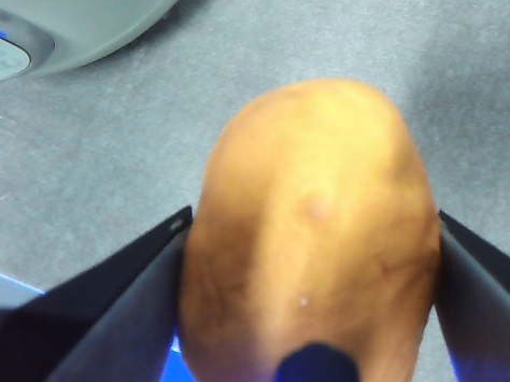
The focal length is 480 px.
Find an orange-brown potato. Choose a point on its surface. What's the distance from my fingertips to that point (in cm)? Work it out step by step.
Where the fingertips would meet: pixel (309, 219), depth ≈ 13.4 cm
Orange-brown potato: pixel (313, 169), depth ≈ 9.3 cm
Forward = object depth − fingertip depth = 9.3 − 13.4 = -4.1 cm
Right of the fingertips ≈ 0.1 cm
Down from the fingertips ≈ -1.7 cm
Distance = √(forward² + right² + down²) = √((-4.1)² + 0.1² + (-1.7)²) = 4.4 cm
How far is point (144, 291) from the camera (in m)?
0.10
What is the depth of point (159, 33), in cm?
30.8
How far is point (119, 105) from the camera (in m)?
0.30
